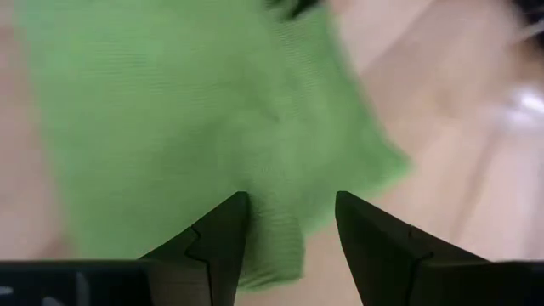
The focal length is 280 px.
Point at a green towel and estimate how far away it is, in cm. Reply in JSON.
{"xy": [199, 97], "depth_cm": 14.7}
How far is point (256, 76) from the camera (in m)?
0.165
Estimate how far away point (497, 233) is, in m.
0.225
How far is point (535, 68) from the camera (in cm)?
31.9
